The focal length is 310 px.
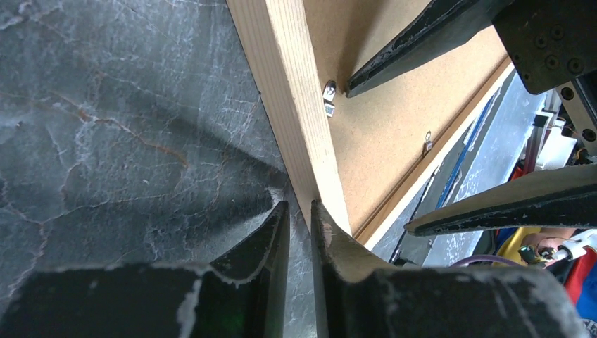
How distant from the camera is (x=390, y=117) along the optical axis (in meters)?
0.190

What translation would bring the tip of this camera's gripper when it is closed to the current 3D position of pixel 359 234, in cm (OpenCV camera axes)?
(4.0, 2.6, 5.9)

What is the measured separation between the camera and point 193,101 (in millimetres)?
103

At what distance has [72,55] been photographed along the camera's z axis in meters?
0.076

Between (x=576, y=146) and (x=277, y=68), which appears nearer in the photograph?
(x=277, y=68)

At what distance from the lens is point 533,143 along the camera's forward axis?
2.725ft

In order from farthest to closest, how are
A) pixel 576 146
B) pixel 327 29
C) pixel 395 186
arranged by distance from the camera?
pixel 576 146 → pixel 395 186 → pixel 327 29

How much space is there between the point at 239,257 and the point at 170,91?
0.186 feet

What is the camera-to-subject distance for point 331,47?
133 millimetres

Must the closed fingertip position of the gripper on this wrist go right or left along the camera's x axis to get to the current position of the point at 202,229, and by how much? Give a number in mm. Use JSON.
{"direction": "left", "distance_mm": 39}

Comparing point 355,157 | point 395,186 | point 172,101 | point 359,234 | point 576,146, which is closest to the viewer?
point 172,101

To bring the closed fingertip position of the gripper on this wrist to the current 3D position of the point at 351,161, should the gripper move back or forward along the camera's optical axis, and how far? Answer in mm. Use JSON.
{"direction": "forward", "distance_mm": 26}

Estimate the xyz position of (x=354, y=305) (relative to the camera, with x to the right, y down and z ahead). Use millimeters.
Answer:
(8, 20, 46)

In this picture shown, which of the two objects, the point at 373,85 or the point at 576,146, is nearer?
the point at 373,85

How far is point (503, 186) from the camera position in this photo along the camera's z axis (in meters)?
0.125

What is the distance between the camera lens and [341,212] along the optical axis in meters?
0.160

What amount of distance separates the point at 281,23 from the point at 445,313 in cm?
9.1

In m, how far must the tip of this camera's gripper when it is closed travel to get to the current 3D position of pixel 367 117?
0.065

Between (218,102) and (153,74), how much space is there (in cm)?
2.4

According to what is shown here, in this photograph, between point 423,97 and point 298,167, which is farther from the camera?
point 423,97

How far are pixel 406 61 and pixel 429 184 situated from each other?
221 millimetres

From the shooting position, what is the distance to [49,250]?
87 millimetres

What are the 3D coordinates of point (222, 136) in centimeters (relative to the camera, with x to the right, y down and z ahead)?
(-3.1, -1.3, 11.7)

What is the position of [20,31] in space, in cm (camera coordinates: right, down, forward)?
(-6.4, -3.1, 6.8)

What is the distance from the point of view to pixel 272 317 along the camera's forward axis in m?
0.070

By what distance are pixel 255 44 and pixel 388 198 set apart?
0.160 m

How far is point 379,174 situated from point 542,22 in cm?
11.2
